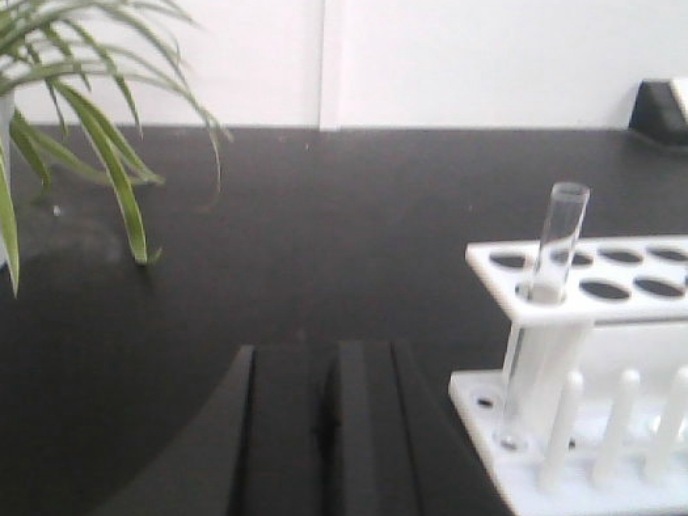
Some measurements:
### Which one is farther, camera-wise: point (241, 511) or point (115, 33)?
The more distant is point (115, 33).

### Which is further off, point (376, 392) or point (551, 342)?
My answer is point (551, 342).

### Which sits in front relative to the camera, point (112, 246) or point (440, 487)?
Closer: point (440, 487)

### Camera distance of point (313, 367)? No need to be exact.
It's roughly 0.11m from the lens.

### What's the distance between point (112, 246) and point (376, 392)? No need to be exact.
Close to 0.47m.

